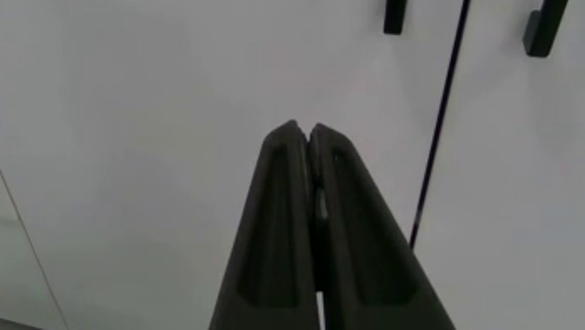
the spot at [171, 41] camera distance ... 38.2 centimeters.
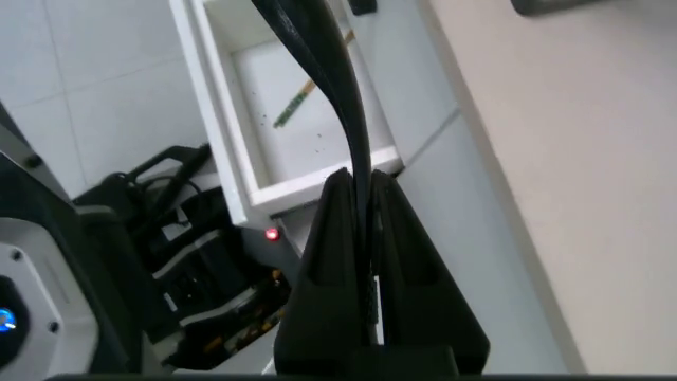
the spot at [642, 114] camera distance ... 16.7 centimeters.
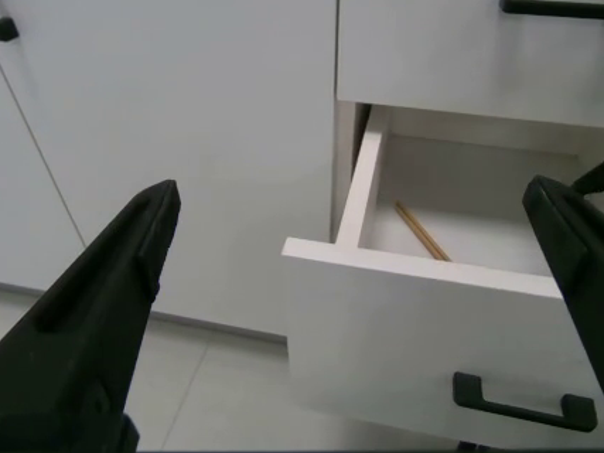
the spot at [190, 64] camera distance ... 46.9 centimeters.
